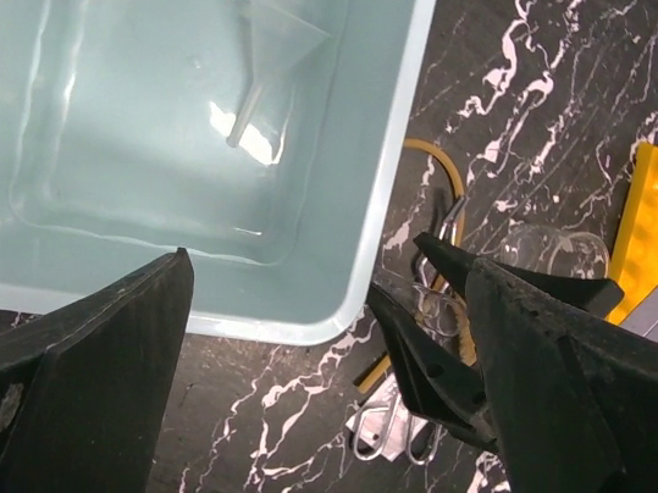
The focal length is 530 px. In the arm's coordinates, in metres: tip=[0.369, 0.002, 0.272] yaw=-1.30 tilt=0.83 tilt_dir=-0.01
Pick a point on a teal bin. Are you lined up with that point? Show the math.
Teal bin: pixel (169, 54)
Spot straight below the gripper: (228, 201)
Gap right in the picture ~ -0.040 m
Gap up in the picture ~ 0.103 m
Picture right, in the arm's axes = (cos(yaw), sin(yaw)) = (cos(-1.30), sin(-1.30)) = (0.267, -0.964)
Picture up, in the arm's axes = (-sin(yaw), cos(yaw)) = (0.964, 0.267)
Move = gap right * picture right + gap up * picture up = -0.040 * (0.267, -0.964) + 0.103 * (0.964, 0.267) = (0.089, 0.066) m
Goal = tip + move = (0.369, 0.002) + (0.089, 0.066) = (0.458, 0.068) m
Length of the move = sqrt(0.089**2 + 0.066**2) = 0.111 m
Lined up (within 0.02 m)? 0.111 >= 0.02, so no
